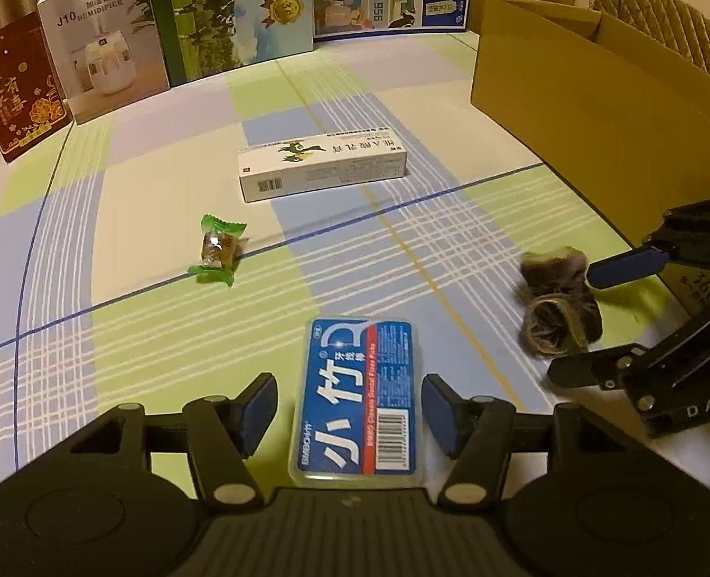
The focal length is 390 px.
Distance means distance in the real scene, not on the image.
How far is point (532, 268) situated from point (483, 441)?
15.3 cm

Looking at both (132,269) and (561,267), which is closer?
(561,267)

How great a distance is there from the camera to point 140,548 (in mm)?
42

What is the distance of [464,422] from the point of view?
0.101m

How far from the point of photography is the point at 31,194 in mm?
302

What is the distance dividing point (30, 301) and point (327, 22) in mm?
516

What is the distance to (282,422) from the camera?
190 mm

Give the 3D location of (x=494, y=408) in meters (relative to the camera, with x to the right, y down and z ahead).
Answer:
(0.037, 0.031, 0.095)

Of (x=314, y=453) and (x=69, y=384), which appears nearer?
(x=314, y=453)

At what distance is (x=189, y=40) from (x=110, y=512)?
504 mm

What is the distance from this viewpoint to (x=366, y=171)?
0.955ft

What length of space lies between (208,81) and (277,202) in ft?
0.893

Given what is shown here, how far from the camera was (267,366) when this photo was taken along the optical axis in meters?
0.209

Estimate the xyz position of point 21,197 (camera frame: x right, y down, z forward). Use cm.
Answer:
(-35.5, -9.6, 30.0)

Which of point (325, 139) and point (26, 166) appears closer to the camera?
point (325, 139)

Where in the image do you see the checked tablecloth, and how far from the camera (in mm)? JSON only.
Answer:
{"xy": [139, 331], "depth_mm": 219}

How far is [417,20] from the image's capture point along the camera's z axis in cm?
52.0

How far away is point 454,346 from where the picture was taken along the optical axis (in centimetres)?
21.7
